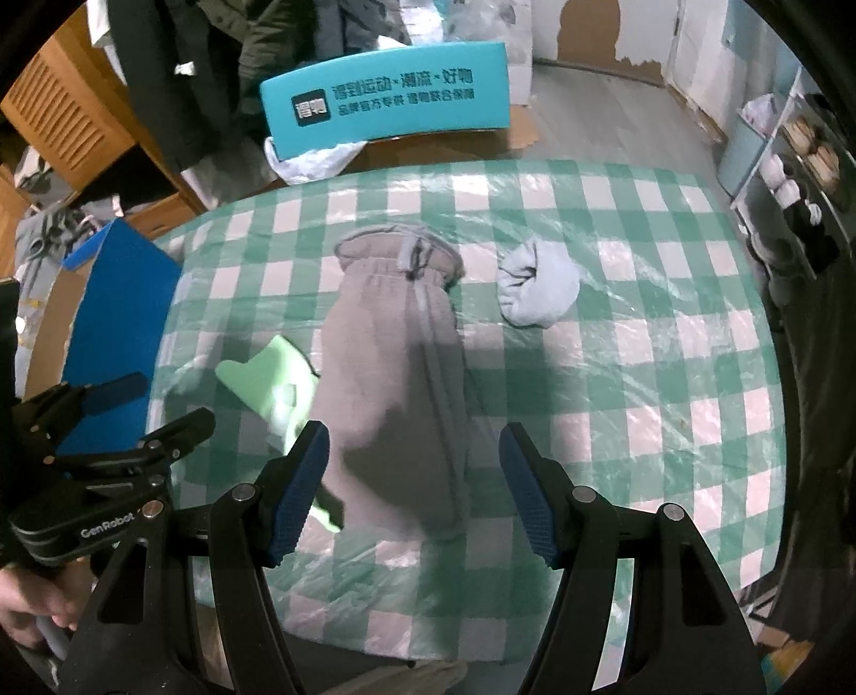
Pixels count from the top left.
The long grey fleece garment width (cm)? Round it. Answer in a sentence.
The long grey fleece garment has a width of 9 centimetres.
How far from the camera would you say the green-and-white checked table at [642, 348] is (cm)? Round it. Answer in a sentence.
The image puts the green-and-white checked table at a depth of 21 centimetres.
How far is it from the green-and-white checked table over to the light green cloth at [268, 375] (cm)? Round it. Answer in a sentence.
The real-world distance between the green-and-white checked table and the light green cloth is approximately 30 centimetres.
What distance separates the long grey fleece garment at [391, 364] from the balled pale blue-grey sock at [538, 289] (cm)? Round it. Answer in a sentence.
Measured in 3D, the distance from the long grey fleece garment to the balled pale blue-grey sock is 11 centimetres.
